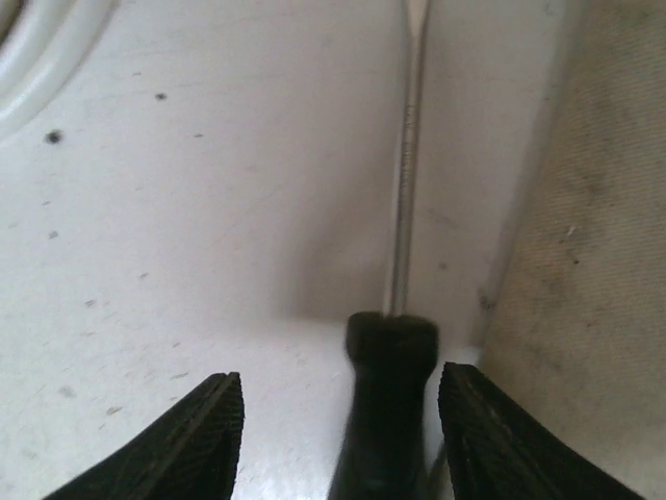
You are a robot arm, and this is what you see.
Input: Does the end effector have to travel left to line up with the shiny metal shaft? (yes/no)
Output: No.
